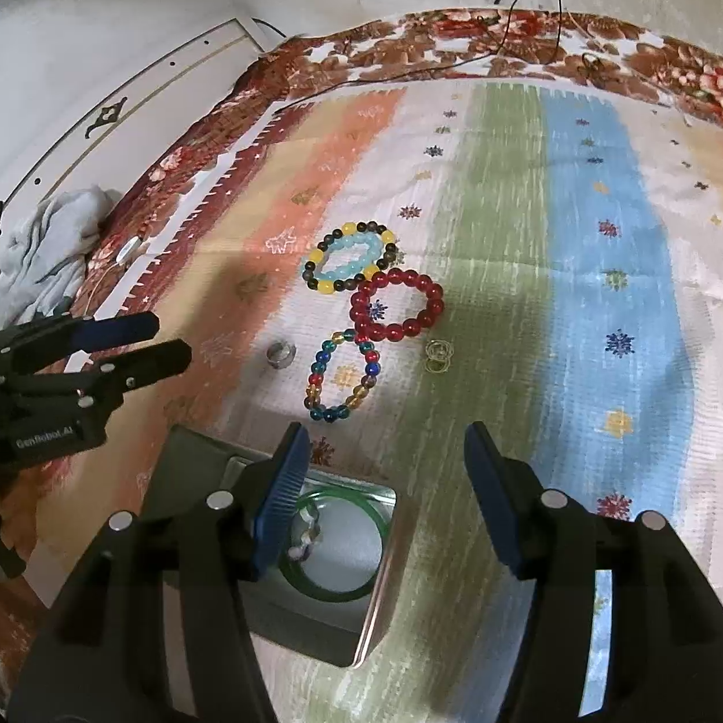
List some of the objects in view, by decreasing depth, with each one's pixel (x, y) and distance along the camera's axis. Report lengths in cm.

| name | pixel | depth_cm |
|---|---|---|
| multicolored bead bracelet | [349, 277] | 30.7 |
| silver ring | [280, 355] | 27.5 |
| red bead bracelet | [365, 329] | 27.1 |
| multicolored bead bracelet | [317, 412] | 24.2 |
| green bangle | [291, 570] | 18.5 |

